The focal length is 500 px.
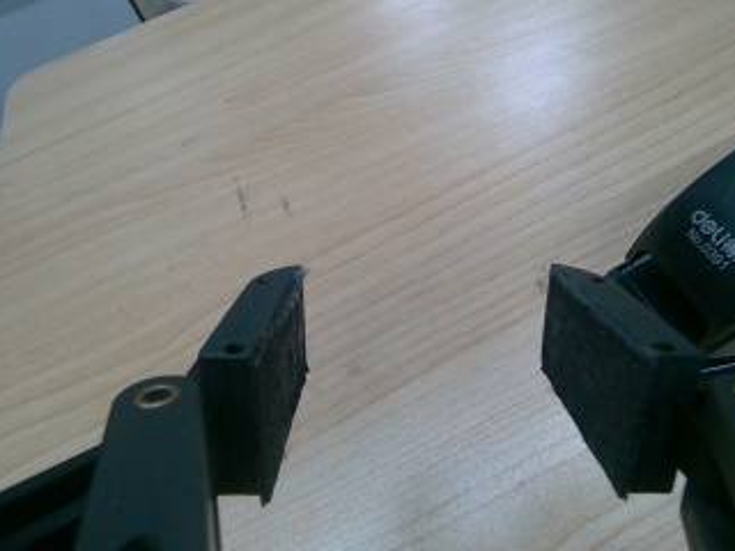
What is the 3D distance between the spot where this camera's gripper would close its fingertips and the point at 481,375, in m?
0.073

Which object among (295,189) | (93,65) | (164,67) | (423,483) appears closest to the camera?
(423,483)

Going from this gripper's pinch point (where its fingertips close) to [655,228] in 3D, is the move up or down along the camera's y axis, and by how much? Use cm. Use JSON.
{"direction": "up", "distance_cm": 2.1}

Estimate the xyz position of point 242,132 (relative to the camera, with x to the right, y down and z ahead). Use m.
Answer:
(-0.075, -0.086, 0.298)

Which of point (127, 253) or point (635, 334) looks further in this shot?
point (127, 253)

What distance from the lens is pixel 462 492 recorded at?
154mm

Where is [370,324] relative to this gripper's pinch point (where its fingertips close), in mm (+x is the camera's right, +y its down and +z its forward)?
(-10, 12, 85)

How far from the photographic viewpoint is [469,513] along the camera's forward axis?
0.150 m

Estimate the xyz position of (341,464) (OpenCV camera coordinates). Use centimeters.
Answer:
(-0.9, 6.4, 16.8)

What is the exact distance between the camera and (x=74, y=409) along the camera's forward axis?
207 millimetres

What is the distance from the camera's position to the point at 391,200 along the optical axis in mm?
236

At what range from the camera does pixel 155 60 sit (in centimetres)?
38.1

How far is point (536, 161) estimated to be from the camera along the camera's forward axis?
229 millimetres

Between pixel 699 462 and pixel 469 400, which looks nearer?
pixel 699 462

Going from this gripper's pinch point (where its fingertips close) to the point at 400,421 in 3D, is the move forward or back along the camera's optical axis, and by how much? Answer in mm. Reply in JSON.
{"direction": "forward", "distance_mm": 59}

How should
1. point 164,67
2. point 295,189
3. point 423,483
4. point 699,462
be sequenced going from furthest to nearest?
point 164,67, point 295,189, point 423,483, point 699,462

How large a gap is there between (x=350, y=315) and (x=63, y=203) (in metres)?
0.206

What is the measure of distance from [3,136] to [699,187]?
16.85 inches

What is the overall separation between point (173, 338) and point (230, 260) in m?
0.044

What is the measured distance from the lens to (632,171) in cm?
21.3

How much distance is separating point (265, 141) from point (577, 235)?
0.586 ft

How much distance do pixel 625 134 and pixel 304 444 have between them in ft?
0.641

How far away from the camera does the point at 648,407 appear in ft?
0.235

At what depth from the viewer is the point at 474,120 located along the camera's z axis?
25.6 centimetres

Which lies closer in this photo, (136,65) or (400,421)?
(400,421)

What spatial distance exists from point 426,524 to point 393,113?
20.7cm

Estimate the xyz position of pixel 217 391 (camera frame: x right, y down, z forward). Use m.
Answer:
(-0.022, 0.017, 0.072)
